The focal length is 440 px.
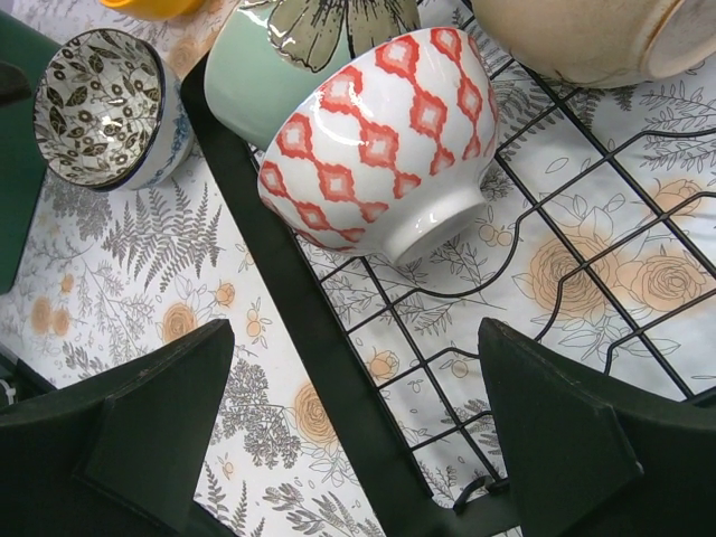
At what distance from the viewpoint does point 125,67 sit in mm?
343

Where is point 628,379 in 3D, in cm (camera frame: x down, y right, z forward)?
(5.0, 12.7, 20.5)

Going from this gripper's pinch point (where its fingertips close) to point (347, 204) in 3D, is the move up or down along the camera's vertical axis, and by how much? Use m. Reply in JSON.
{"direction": "up", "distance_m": 0.045}

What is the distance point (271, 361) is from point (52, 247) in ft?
1.047

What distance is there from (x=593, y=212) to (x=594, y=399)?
166 mm

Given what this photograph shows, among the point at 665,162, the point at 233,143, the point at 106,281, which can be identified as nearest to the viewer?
the point at 665,162

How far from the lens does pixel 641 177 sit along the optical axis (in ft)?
0.689

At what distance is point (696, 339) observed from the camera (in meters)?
0.193

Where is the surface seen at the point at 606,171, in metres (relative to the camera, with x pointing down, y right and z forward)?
(-0.051, 0.124, 0.218)

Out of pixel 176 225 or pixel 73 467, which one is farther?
pixel 176 225

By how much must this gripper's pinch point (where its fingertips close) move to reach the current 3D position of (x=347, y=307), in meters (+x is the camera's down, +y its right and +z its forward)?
(0.002, -0.006, 0.132)

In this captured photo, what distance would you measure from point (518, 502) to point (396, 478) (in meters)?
0.109

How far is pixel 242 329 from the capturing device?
1.055 feet

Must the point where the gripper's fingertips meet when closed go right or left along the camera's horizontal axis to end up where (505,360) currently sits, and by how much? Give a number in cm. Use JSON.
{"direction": "right", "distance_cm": 4.2}

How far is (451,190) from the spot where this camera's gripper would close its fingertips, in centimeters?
6.7

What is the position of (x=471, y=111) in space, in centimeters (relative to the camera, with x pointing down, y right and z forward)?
(-6.0, 4.2, 16.1)

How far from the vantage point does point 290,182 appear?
0.169m

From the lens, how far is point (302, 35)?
0.174 meters

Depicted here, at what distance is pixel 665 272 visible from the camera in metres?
0.202

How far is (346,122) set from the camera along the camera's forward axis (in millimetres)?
151

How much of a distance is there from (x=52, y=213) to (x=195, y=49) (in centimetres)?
24.5

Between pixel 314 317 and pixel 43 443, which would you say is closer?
pixel 43 443

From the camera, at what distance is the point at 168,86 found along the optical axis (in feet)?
0.998

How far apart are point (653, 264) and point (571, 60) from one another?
0.344 feet

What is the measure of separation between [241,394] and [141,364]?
22.7 centimetres

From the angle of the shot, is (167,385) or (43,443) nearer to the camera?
(43,443)

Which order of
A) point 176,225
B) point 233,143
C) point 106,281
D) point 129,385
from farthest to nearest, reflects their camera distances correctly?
point 106,281
point 176,225
point 233,143
point 129,385
